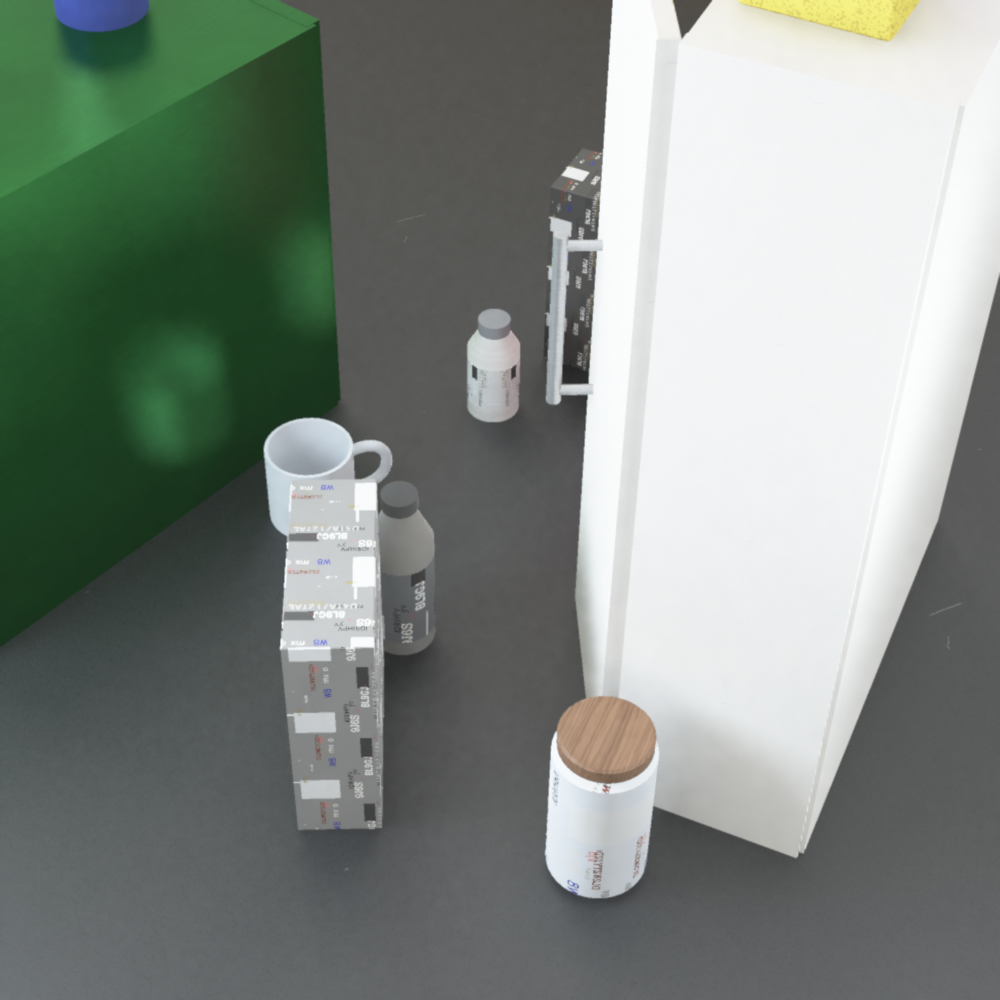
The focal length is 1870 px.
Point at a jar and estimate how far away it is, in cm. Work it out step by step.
Pixel: (601, 796)
Edges: (549, 794), (653, 799)
Size in pixels = sqrt((653 - 549)**2 + (799 - 794)**2) = 104 px
Real size ~ 7.4 cm
Depth = focal length * real size / size in pixels = 1870 * 7.4 / 104 = 133.1 cm
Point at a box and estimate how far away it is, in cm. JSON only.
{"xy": [334, 653], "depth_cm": 130.2}
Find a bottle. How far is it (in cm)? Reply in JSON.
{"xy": [405, 571], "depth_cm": 150.3}
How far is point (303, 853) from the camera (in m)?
1.426
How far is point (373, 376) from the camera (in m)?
1.834
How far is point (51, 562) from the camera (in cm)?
157.3
